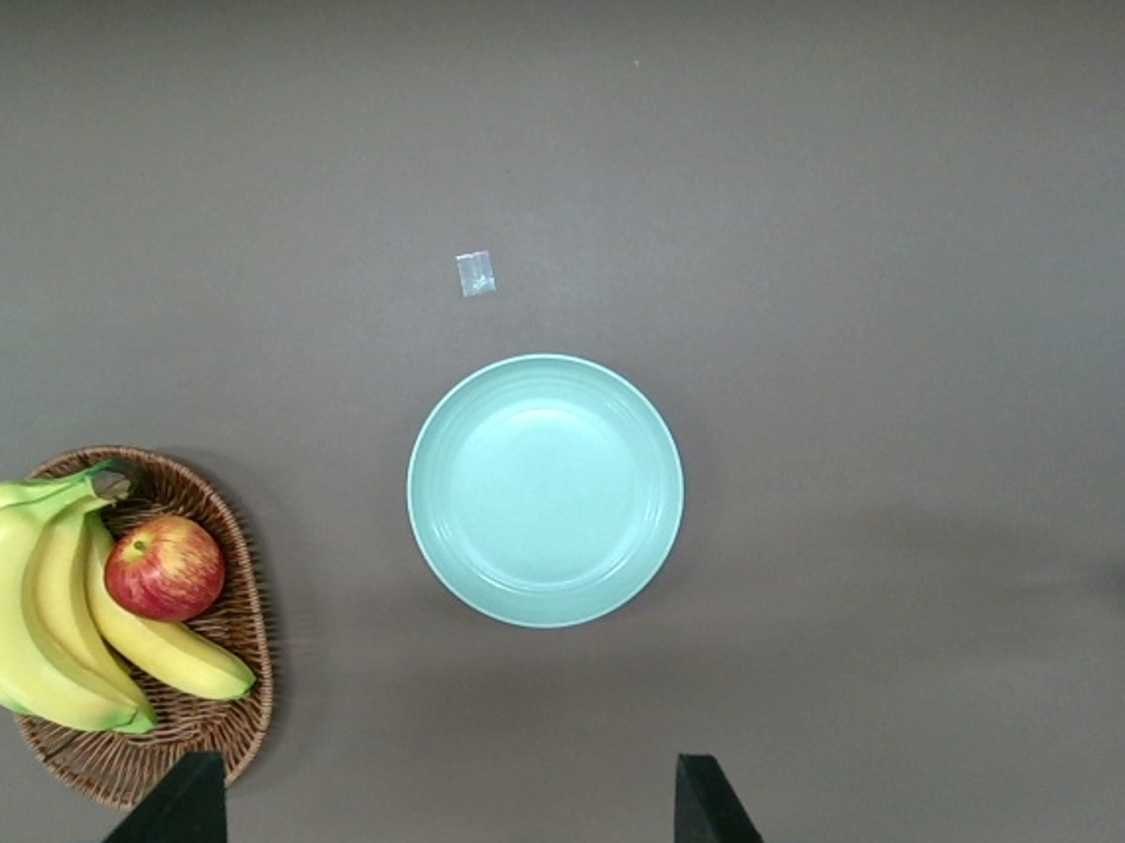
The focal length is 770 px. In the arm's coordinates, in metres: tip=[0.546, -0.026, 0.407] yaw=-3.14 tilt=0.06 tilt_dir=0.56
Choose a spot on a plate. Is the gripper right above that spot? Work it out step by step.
Plate: pixel (544, 473)
Going straight down, the gripper lands at: (516, 498)
Error right in the picture ≈ 0.021 m
Error up in the picture ≈ 0.019 m
Picture right, in the arm's axes = (cos(yaw), sin(yaw)) = (cos(-3.14), sin(-3.14)) = (-1.000, -0.002)
Picture up, in the arm's axes = (-sin(yaw), cos(yaw)) = (0.002, -1.000)
Move = error right × picture right + error up × picture up = 0.021 × (-1.000, -0.002) + 0.019 × (0.002, -1.000) = (-0.021, -0.019) m
New position = tip + move = (0.546, -0.026) + (-0.021, -0.019) = (0.525, -0.045) m
Length of the move = √((-0.021)² + (-0.019)²) = 0.028 m
Lined up (within 0.02 m)? 0.028 ≥ 0.02, so no
